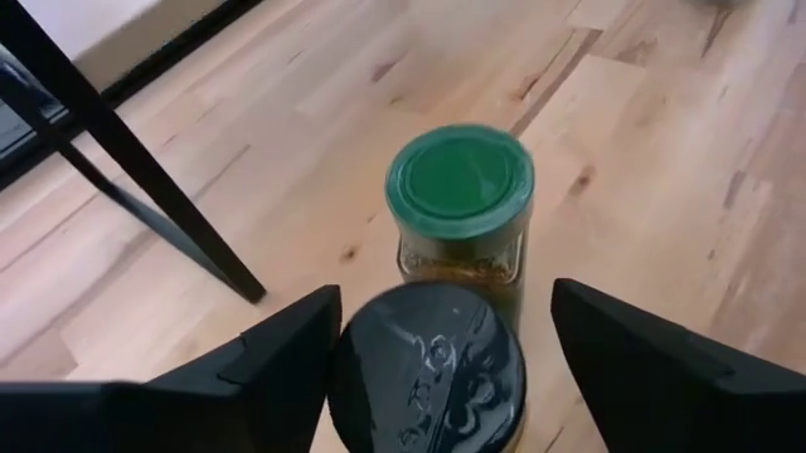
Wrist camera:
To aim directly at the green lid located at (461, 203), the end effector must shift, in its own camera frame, up.
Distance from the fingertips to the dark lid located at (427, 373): three centimetres.
